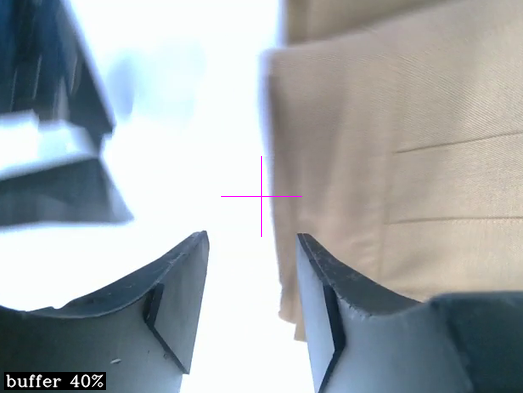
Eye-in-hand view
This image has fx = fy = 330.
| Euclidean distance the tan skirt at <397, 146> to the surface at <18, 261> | 31.8 cm |
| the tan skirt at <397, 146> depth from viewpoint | 19.4 cm |
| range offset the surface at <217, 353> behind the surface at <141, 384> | 18.0 cm |
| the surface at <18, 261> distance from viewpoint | 28.7 cm |
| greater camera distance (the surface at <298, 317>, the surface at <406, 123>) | The surface at <298, 317> |
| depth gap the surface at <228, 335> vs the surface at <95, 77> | 7.7 cm |
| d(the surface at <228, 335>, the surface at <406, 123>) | 19.9 cm |
